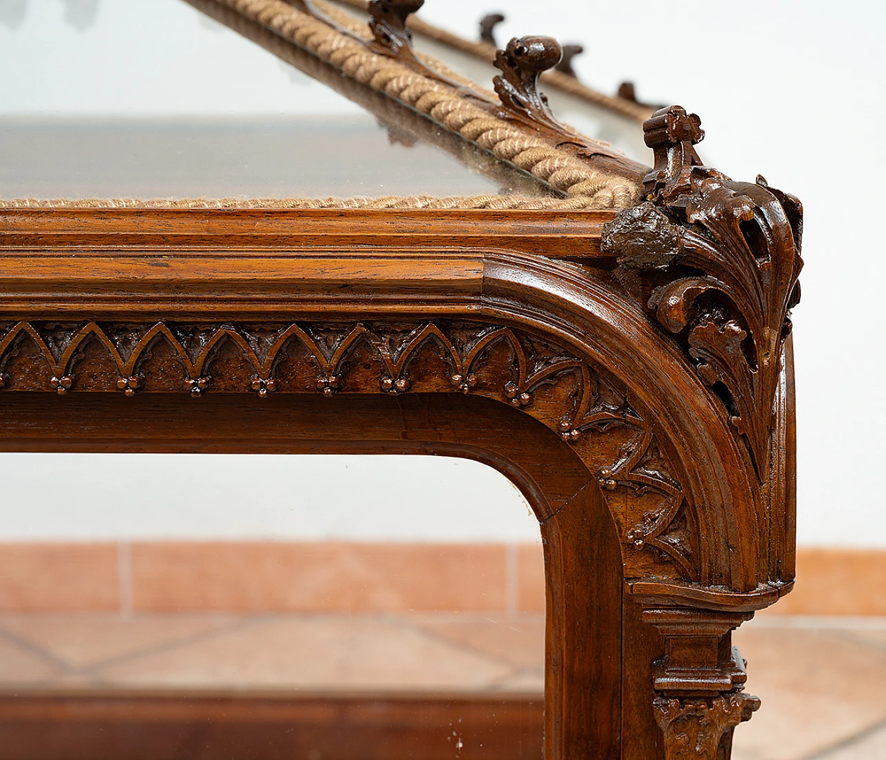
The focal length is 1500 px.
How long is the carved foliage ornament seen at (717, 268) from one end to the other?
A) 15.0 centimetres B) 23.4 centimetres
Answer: A) 15.0 centimetres
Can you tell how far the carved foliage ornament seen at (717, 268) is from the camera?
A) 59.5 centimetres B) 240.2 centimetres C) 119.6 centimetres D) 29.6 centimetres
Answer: A) 59.5 centimetres
